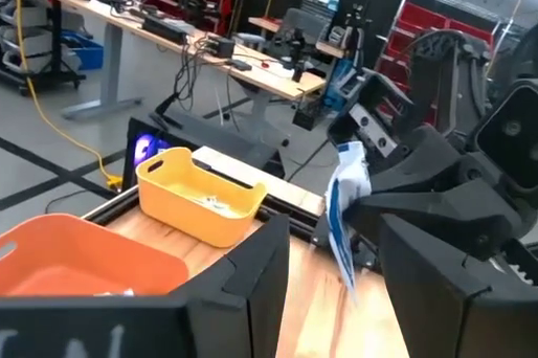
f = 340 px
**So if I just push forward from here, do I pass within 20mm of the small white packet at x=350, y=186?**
Yes.

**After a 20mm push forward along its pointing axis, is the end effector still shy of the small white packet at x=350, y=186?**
Yes.

